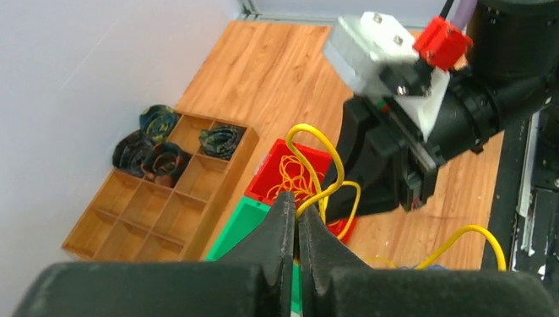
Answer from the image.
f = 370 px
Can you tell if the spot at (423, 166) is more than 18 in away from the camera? No
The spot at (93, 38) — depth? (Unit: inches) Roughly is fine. 27 in
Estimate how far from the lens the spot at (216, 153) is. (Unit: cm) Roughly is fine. 70 cm
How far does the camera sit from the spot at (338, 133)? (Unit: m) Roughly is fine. 0.71 m
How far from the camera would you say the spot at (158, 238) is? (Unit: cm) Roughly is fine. 68 cm
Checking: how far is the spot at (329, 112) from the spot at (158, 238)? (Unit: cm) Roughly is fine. 41 cm
